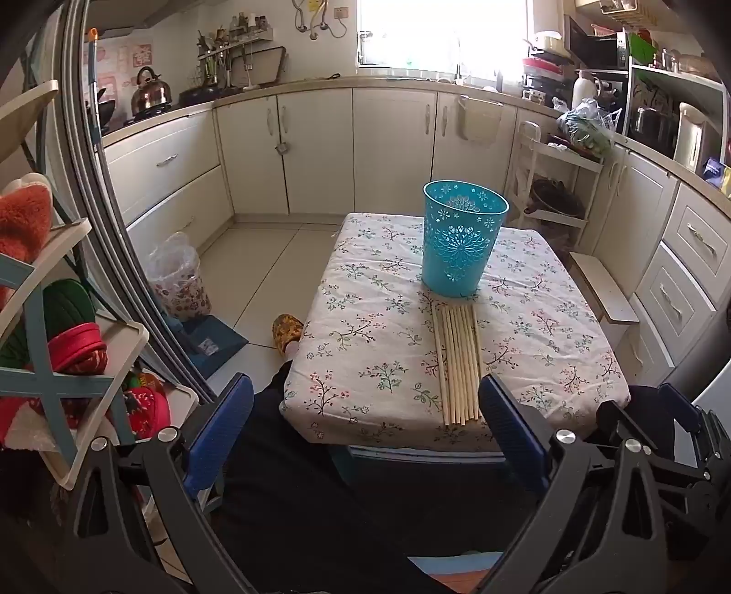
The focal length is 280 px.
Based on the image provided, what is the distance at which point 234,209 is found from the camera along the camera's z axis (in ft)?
4.90

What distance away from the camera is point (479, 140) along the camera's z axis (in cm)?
96.7

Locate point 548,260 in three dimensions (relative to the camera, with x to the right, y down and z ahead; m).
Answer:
(0.411, -0.082, 0.527)

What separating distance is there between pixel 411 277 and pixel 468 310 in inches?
4.58

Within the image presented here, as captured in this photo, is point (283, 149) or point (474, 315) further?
point (283, 149)

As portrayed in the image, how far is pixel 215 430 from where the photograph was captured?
7.6 centimetres

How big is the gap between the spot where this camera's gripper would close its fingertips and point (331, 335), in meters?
0.25

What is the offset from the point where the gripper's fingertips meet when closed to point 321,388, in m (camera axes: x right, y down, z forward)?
(-0.049, 0.071, 0.184)

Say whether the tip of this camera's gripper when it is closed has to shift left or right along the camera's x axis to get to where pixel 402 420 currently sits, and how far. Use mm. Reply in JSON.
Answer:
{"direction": "right", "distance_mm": 43}

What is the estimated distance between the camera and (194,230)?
1194 mm

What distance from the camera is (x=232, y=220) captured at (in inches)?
59.66

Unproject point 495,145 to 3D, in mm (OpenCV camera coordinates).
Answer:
(596, -686, 1041)

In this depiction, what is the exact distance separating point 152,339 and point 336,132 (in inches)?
44.45

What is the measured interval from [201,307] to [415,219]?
2.740 feet

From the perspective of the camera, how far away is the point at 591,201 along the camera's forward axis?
88.5 centimetres

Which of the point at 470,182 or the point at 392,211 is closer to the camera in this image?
the point at 470,182

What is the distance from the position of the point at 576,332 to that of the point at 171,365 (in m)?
0.84

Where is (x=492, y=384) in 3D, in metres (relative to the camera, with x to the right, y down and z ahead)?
(0.051, 0.034, 0.099)

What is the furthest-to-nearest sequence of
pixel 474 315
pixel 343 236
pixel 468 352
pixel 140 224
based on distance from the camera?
pixel 140 224 > pixel 343 236 > pixel 474 315 > pixel 468 352

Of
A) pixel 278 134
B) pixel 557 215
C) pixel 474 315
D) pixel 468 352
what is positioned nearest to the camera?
pixel 468 352

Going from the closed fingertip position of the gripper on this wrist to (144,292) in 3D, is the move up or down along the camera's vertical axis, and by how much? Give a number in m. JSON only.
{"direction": "up", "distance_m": 0.045}

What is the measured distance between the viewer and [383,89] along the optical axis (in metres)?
0.97

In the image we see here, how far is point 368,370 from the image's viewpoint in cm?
33.7

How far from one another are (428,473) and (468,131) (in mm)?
1200

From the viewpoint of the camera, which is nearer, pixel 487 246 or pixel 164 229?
pixel 487 246

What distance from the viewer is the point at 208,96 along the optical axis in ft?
3.56

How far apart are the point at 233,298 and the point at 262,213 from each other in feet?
2.09
